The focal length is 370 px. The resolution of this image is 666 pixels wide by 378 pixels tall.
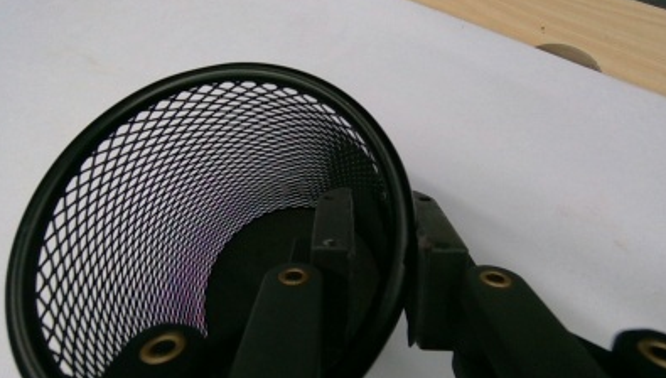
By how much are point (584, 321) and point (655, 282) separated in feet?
0.119

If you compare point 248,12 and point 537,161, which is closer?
point 537,161

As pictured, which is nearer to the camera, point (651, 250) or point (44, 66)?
point (651, 250)

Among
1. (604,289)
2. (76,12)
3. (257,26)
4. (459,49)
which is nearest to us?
(604,289)

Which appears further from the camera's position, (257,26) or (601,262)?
(257,26)

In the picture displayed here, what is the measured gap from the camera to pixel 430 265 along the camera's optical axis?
72 millimetres

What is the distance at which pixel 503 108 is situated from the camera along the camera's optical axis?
197 millimetres

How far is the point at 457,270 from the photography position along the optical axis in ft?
0.236

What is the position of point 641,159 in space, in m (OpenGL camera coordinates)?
(0.152, 0.015, -0.178)

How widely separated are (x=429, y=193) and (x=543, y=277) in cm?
6.3

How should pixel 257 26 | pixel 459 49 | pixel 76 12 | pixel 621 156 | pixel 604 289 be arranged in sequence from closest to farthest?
pixel 604 289
pixel 621 156
pixel 459 49
pixel 257 26
pixel 76 12

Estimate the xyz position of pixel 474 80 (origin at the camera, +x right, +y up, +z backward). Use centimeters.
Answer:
(8.0, 6.2, -20.7)

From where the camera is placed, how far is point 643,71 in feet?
0.727

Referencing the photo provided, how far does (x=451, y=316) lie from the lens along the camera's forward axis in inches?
2.86

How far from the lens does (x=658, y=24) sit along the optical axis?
23.4 cm

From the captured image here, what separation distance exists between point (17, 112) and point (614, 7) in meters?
0.399

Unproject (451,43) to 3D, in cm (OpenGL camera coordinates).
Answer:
(7.1, 8.8, -21.9)

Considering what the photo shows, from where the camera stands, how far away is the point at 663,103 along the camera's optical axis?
18.8 centimetres

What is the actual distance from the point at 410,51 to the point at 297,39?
0.072 m

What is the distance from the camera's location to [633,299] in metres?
0.153

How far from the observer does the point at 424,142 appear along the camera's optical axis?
19.4 cm

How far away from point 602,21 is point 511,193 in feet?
0.520

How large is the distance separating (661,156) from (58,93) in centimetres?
34.9
